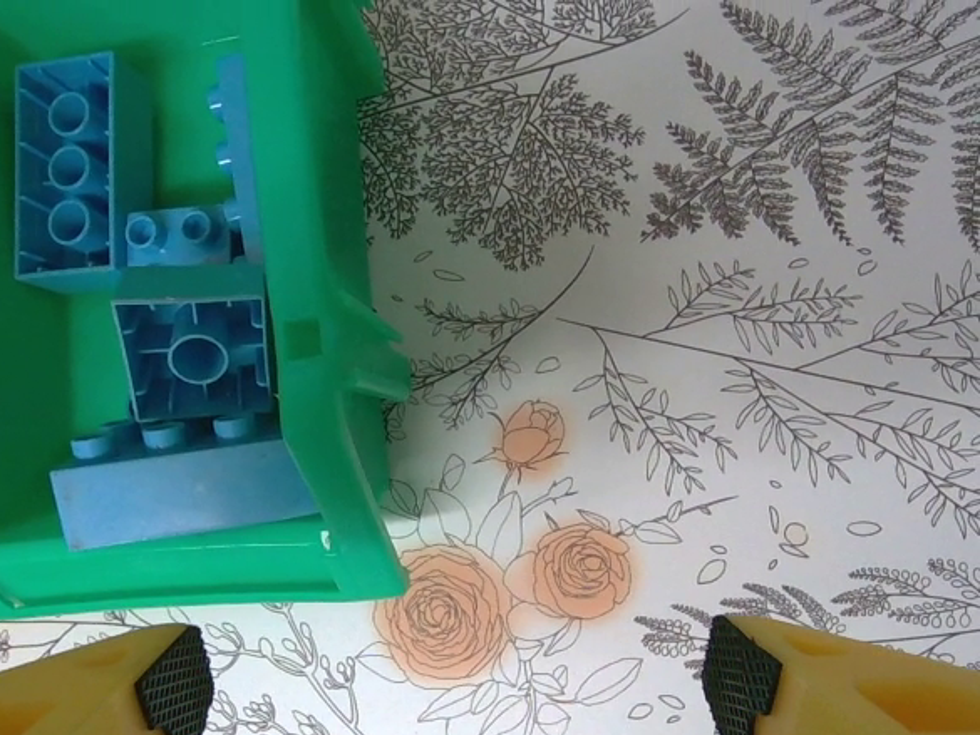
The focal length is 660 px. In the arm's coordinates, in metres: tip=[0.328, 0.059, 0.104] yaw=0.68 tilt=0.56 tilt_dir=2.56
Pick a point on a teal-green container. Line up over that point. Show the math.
Teal-green container: pixel (17, 369)
Going straight down, the gripper lands at: (514, 557)
Error right in the image ≈ -0.134 m
Error up in the image ≈ 0.055 m
Image right, in the arm's axes = (cos(yaw), sin(yaw)) = (cos(0.68), sin(0.68)) = (0.778, 0.629)
Image up, in the arm's axes = (-sin(yaw), cos(yaw)) = (-0.629, 0.778)
Move = error right × image right + error up × image up = -0.134 × (0.778, 0.629) + 0.055 × (-0.629, 0.778) = (-0.139, -0.041) m
Target = tip + move = (0.328, 0.059) + (-0.139, -0.041) = (0.189, 0.018) m
Length of the move = √((-0.139)² + (-0.041)²) = 0.145 m
Lined up before moving (within 0.02 m)? 0.145 ≥ 0.02, so no
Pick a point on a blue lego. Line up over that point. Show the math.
Blue lego: pixel (84, 109)
Going straight down, the gripper lands at: (514, 557)
Error right in the image ≈ -0.117 m
Error up in the image ≈ 0.129 m
Image right, in the arm's axes = (cos(yaw), sin(yaw)) = (cos(0.68), sin(0.68)) = (0.778, 0.629)
Image up, in the arm's axes = (-sin(yaw), cos(yaw)) = (-0.629, 0.778)
Move = error right × image right + error up × image up = -0.117 × (0.778, 0.629) + 0.129 × (-0.629, 0.778) = (-0.172, 0.027) m
Target = tip + move = (0.328, 0.059) + (-0.172, 0.027) = (0.156, 0.086) m
Length of the move = √((-0.172)² + 0.027²) = 0.174 m
Lined up before moving (within 0.02 m)? 0.174 ≥ 0.02, so no
